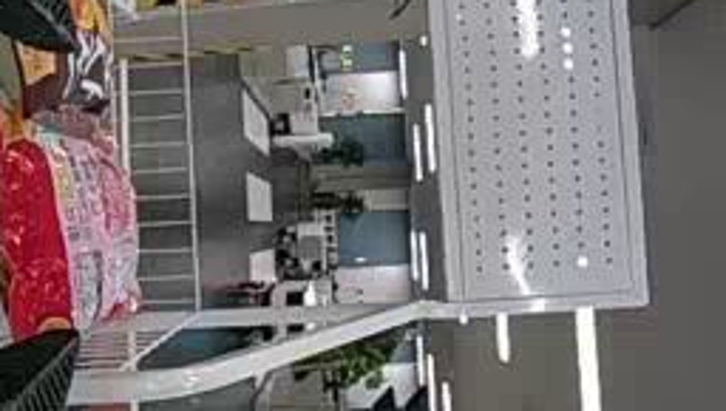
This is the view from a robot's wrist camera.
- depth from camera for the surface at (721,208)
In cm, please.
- 261.0 cm
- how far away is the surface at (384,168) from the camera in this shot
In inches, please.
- 375.6 in
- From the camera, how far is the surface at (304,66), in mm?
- 7793 mm
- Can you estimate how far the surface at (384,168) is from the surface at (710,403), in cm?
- 698.1 cm
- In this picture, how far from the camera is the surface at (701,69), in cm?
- 267.5 cm
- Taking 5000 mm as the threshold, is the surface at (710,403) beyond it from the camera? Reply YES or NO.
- NO
